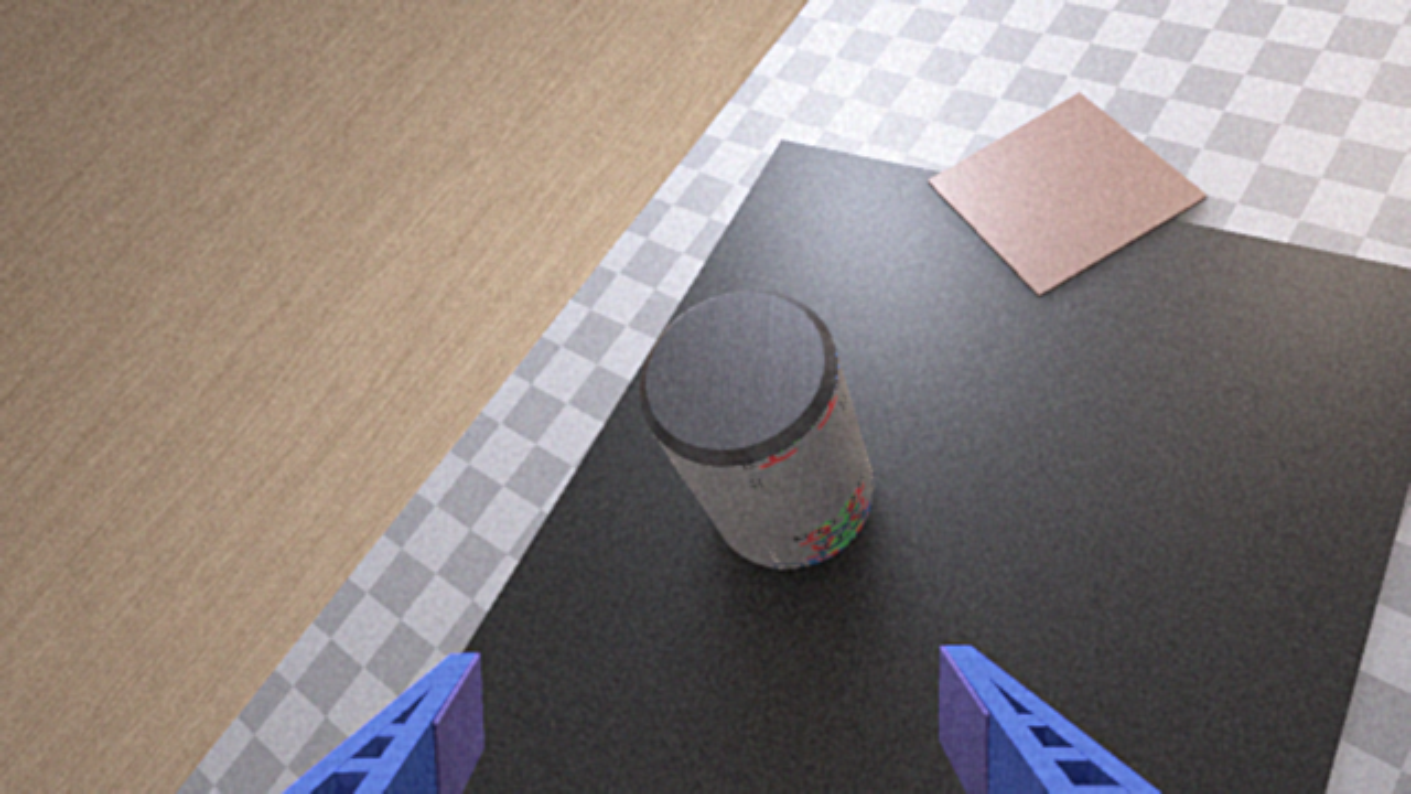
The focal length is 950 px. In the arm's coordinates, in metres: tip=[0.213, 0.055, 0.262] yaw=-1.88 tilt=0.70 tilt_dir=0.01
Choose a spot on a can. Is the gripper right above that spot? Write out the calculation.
Can: pixel (761, 426)
Going straight down, the gripper lands: below the picture
Gap right in the picture ~ -0.013 m
Gap up in the picture ~ 0.120 m
Picture right, in the arm's axes = (cos(yaw), sin(yaw)) = (cos(-1.88), sin(-1.88)) = (-0.304, -0.953)
Picture up, in the arm's axes = (-sin(yaw), cos(yaw)) = (0.953, -0.304)
Move = gap right * picture right + gap up * picture up = -0.013 * (-0.304, -0.953) + 0.120 * (0.953, -0.304) = (0.118, -0.024) m
New position = tip + move = (0.213, 0.055) + (0.118, -0.024) = (0.331, 0.031) m
Distance to move = sqrt(0.118**2 + (-0.024)**2) = 0.120 m
Lined up (within 0.02 m)? 0.120 >= 0.02, so no
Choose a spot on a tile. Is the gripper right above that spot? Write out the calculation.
Tile: pixel (1063, 192)
Going straight down, the gripper lands: below the picture
Gap right in the picture ~ 0.124 m
Gap up in the picture ~ 0.287 m
Picture right, in the arm's axes = (cos(yaw), sin(yaw)) = (cos(-1.88), sin(-1.88)) = (-0.304, -0.953)
Picture up, in the arm's axes = (-sin(yaw), cos(yaw)) = (0.953, -0.304)
Move = gap right * picture right + gap up * picture up = 0.124 * (-0.304, -0.953) + 0.287 * (0.953, -0.304) = (0.236, -0.205) m
New position = tip + move = (0.213, 0.055) + (0.236, -0.205) = (0.449, -0.150) m
Distance to move = sqrt(0.236**2 + (-0.205)**2) = 0.313 m
Lined up (within 0.02 m)? 0.313 >= 0.02, so no
